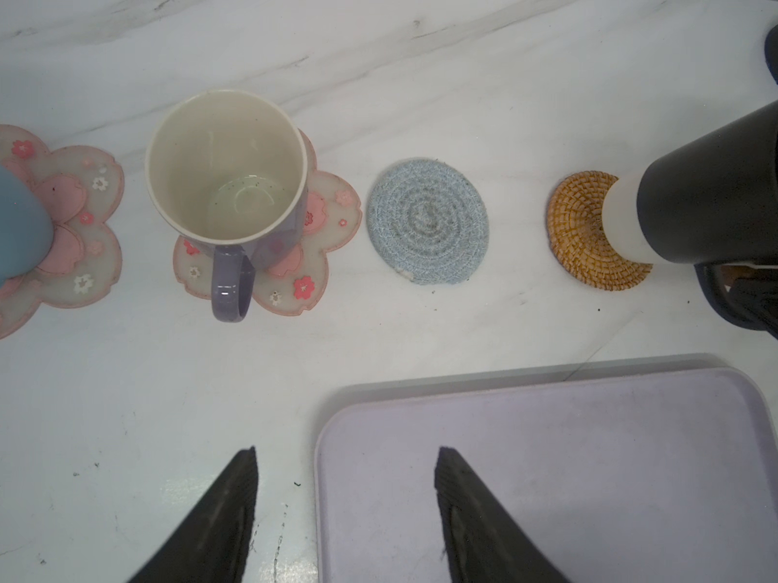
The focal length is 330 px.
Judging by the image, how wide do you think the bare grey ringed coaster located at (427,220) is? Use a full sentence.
Measured across, the bare grey ringed coaster located at (427,220) comes to 4.3 in.
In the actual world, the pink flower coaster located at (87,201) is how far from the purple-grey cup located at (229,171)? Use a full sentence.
The actual distance between the pink flower coaster located at (87,201) and the purple-grey cup located at (229,171) is close to 4.4 in.
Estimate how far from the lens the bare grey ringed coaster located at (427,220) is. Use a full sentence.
The bare grey ringed coaster located at (427,220) is at a depth of 11.0 in.
